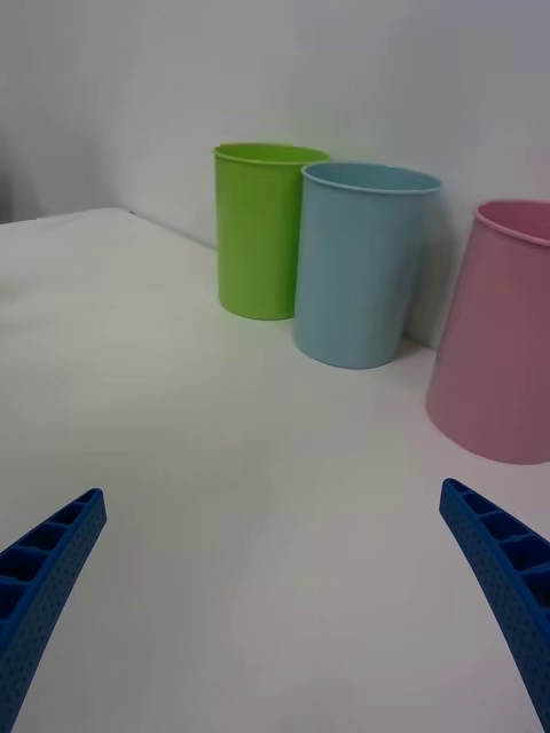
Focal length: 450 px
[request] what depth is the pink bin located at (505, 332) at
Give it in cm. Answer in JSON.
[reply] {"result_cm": 39.8}
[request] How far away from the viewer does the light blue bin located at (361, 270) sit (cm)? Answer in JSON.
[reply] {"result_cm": 51.5}
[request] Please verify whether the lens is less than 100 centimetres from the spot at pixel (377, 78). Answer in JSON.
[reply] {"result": true}
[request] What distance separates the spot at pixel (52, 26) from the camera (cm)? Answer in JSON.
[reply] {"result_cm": 101.8}
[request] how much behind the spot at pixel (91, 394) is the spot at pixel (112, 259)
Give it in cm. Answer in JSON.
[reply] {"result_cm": 34.8}
